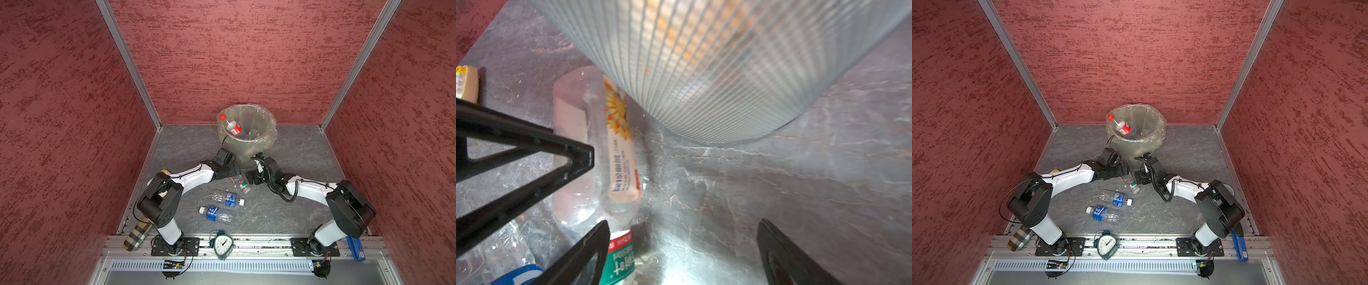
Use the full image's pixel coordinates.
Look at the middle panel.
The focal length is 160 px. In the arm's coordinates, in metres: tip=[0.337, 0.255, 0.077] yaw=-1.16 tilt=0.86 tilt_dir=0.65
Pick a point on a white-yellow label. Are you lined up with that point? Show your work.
White-yellow label: at (619, 147)
Where the gripper would land if lowered vertically: (696, 219)
Error right in the picture ≈ -0.055 m
Error up in the picture ≈ 0.054 m
Picture right, in the arm's axes = (cos(yaw), sin(yaw)) = (cos(-1.16), sin(-1.16)) = (0.399, -0.917)
Picture up, in the arm's axes = (-sin(yaw), cos(yaw)) = (0.917, 0.399)
Move = error right × picture right + error up × picture up = -0.055 × (0.399, -0.917) + 0.054 × (0.917, 0.399) = (0.028, 0.072) m
New position = tip + move = (0.337, 0.255) + (0.028, 0.072) = (0.365, 0.327) m
Length of the move = √(0.028² + 0.072²) = 0.077 m
Lined up (within 0.02 m)? 0.077 ≥ 0.02, so no
